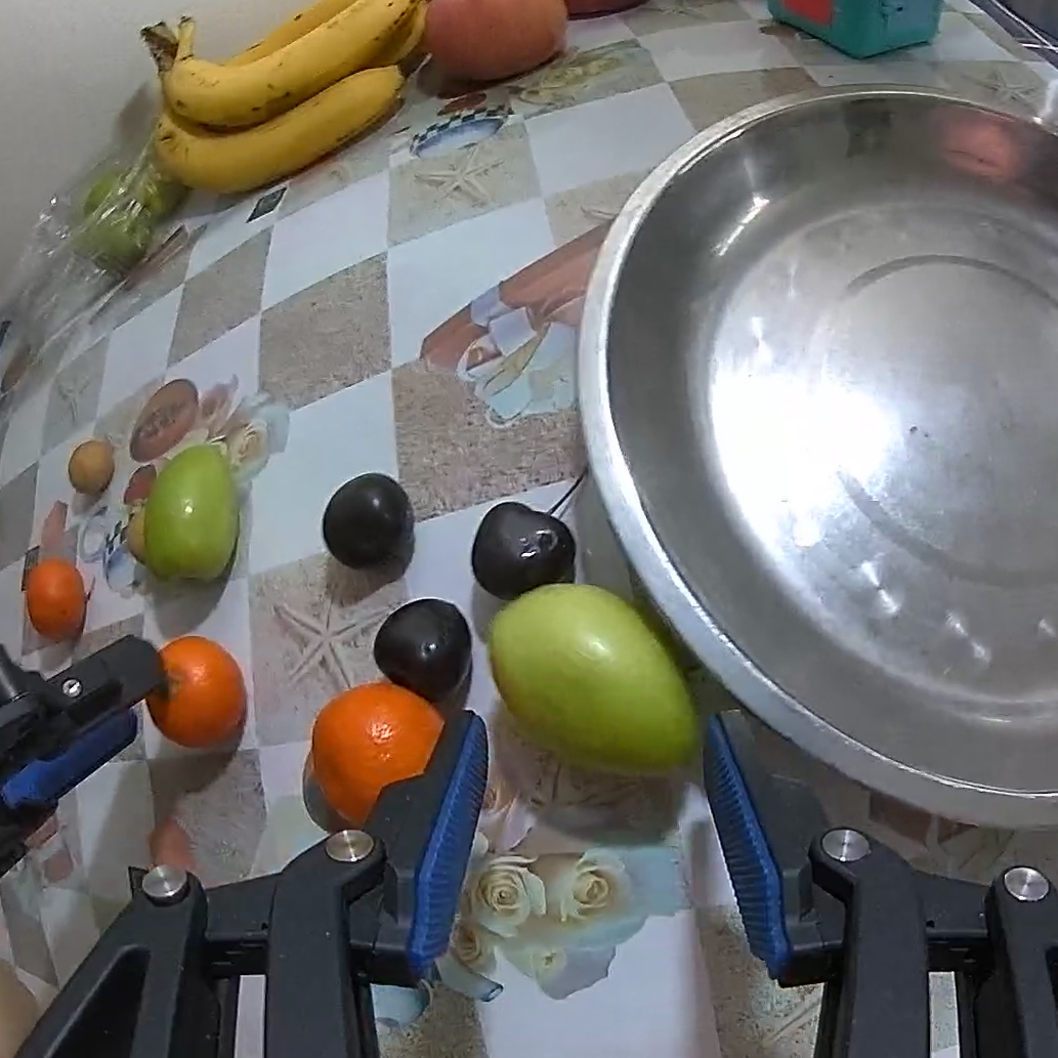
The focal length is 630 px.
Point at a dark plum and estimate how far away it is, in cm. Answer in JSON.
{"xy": [422, 647], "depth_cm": 15.7}
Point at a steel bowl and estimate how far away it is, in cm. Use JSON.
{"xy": [953, 437], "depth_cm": 15.6}
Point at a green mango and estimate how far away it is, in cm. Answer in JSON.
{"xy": [594, 678], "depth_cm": 13.0}
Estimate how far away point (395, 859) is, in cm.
7.5
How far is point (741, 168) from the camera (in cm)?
17.0
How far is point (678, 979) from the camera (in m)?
0.137
